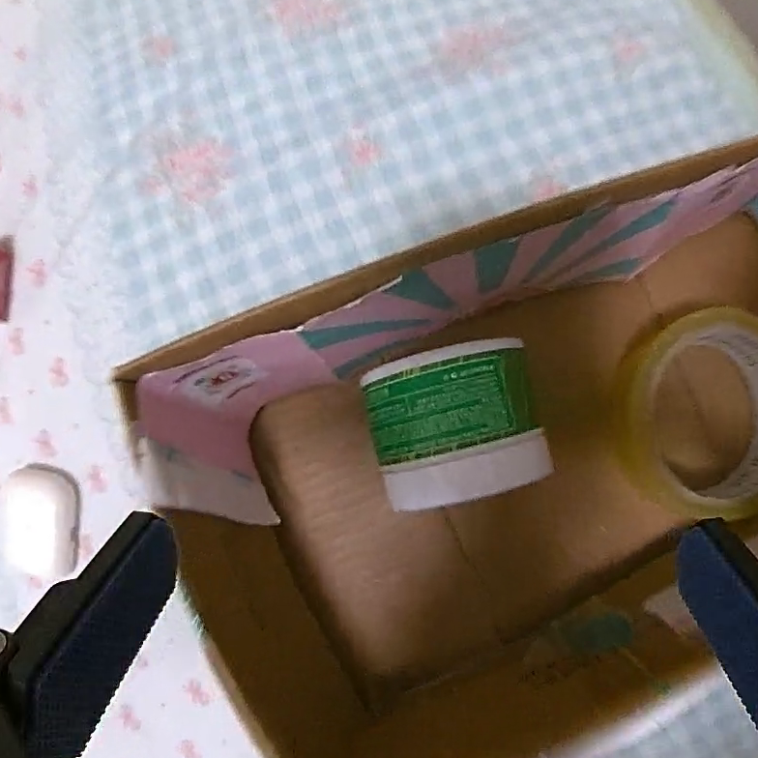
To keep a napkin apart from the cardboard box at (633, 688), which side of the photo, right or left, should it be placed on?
left
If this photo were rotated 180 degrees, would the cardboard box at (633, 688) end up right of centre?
no
